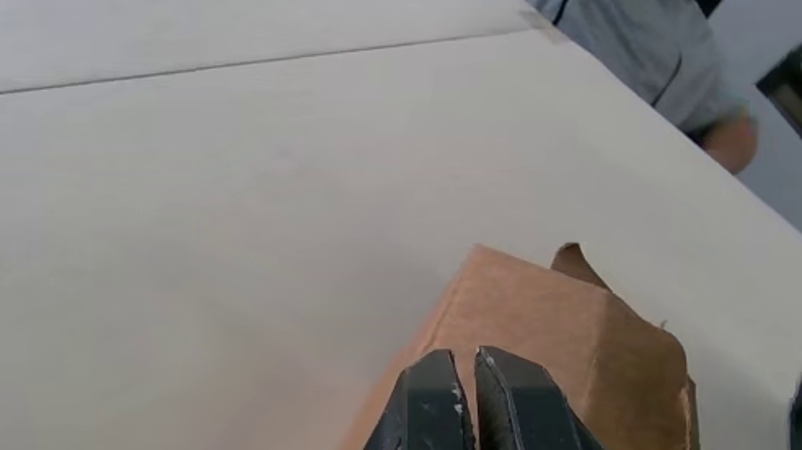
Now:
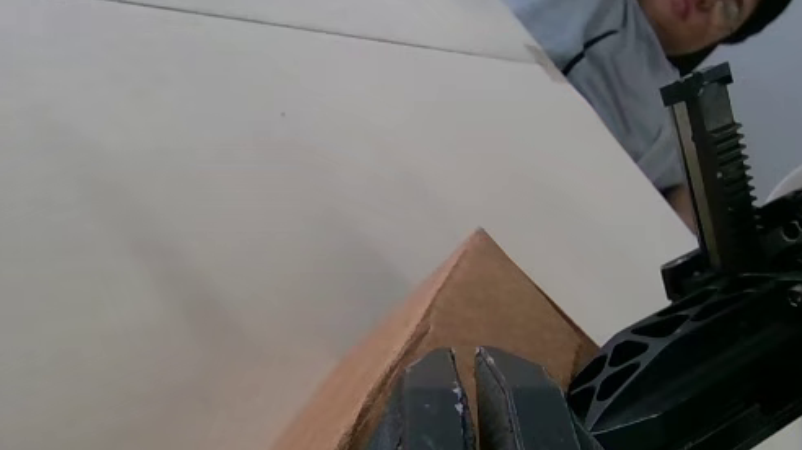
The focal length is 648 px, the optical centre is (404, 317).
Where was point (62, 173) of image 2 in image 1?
[85, 265]
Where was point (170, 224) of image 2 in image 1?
[194, 290]
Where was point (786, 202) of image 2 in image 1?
moved
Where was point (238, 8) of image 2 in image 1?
[225, 55]
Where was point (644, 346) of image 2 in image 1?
moved
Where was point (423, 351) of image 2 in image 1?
hidden
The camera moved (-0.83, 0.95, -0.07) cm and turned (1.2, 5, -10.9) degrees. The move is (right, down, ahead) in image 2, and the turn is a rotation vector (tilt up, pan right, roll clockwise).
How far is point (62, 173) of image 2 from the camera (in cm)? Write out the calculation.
In image 1: (85, 265)
Lens distortion: small
Without the rotation = (85, 265) rotated by (-1.2, -5, 10.9) degrees = (28, 209)
Shift in y = 209 - 173 = 36 px
Pixels from centre = 209 - 317 = -108 px
Depth = (focal length × move down - pixels from centre × move ahead) / shift = (648 × 0.95 - (-108) × (-0.07)) / 36 = (615.6 - 7.56) / 36 = 608.04 / 36 = 16.9 cm
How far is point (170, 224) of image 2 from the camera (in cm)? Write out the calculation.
In image 1: (194, 290)
Lens distortion: small
Without the rotation = (194, 290) rotated by (-1.2, -5, 10.9) degrees = (138, 257)
Shift in y = 257 - 224 = 33 px
Pixels from centre = 257 - 317 = -60 px
Depth = (focal length × move down - pixels from centre × move ahead) / shift = (648 × 0.95 - (-60) × (-0.07)) / 33 = (615.6 - 4.2) / 33 = 611.4 / 33 = 18.5 cm
